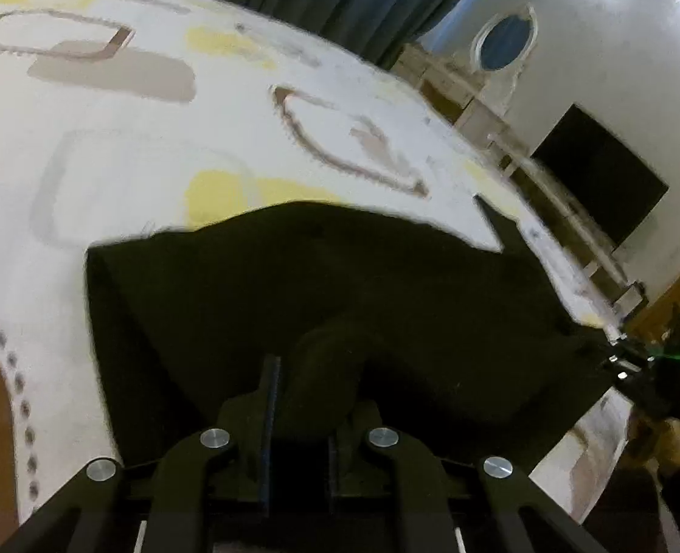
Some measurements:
can see the black TV: yep
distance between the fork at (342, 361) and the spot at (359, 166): fork not found
